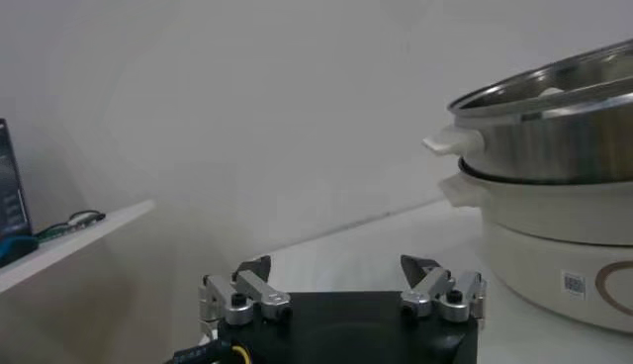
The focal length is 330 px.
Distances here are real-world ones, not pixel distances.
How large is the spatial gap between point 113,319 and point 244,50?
752 mm

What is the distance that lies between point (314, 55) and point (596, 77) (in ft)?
1.487

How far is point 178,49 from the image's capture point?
0.662 meters

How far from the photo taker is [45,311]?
842mm

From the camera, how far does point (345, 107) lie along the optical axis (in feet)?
2.191

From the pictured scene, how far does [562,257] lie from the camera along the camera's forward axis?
27.9 centimetres

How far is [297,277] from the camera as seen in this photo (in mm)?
577

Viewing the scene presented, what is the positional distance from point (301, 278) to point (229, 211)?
265mm

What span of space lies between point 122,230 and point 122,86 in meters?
0.333

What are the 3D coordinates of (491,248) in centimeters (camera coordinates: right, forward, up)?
(19.9, 37.5, -7.4)

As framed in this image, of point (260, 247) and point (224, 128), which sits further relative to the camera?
point (260, 247)

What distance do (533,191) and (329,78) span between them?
0.469 metres

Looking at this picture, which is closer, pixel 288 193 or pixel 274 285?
pixel 274 285

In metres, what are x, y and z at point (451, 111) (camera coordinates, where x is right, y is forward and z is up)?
(0.147, 0.361, 0.082)

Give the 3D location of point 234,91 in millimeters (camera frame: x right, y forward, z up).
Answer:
(-176, 675, 194)

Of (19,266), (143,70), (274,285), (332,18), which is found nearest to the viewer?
(19,266)

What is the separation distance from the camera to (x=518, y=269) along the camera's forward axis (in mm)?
330

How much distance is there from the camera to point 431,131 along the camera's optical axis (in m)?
0.669

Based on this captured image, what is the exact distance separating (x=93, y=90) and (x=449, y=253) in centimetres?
77.8

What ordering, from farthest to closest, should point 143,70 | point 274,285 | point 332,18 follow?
point 143,70
point 332,18
point 274,285

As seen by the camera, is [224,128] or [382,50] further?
[224,128]

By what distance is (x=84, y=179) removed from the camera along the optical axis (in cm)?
74.6

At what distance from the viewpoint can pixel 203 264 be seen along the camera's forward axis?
2.559ft
